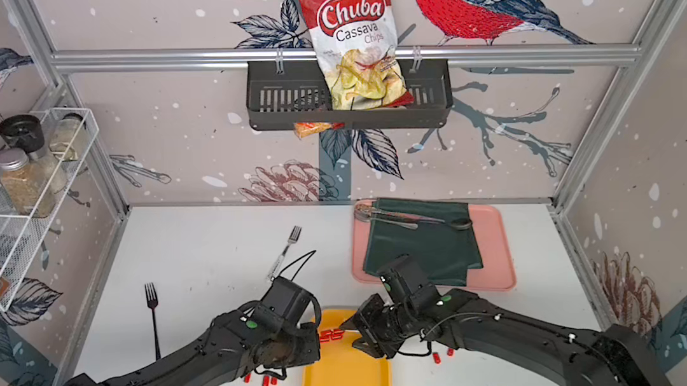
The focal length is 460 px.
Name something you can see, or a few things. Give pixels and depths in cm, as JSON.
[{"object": "black fork", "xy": [150, 289], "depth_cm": 105.1}, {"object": "iridescent metal spoon", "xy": [367, 213], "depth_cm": 120.5}, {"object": "silver fork", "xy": [294, 236], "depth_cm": 115.8}, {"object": "dark green cloth napkin", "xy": [402, 235], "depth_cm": 116.8}]
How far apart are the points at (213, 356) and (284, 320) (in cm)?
13.6
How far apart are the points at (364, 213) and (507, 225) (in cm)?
36.7
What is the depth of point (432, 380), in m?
0.93
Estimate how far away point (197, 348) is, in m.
0.55
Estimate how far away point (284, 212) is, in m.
1.26
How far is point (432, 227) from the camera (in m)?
1.18
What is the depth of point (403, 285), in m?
0.72
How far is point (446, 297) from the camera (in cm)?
68.1
